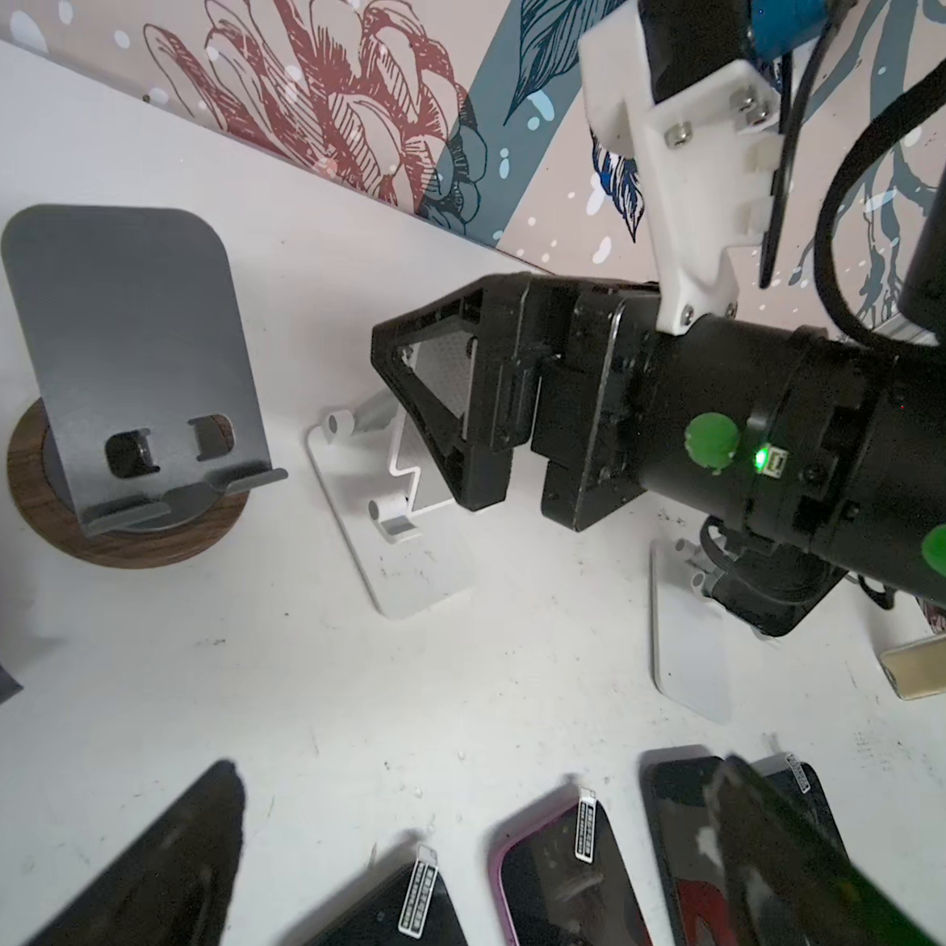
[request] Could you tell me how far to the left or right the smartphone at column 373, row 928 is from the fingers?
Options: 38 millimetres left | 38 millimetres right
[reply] 38 millimetres left
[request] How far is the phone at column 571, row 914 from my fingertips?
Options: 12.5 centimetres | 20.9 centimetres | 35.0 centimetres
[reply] 20.9 centimetres
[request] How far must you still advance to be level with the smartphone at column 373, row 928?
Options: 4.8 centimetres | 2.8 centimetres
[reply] 4.8 centimetres
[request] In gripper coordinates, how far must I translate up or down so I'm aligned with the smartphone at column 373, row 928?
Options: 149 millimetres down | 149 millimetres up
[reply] 149 millimetres down
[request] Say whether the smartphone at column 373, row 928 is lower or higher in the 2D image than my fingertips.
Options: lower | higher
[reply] lower
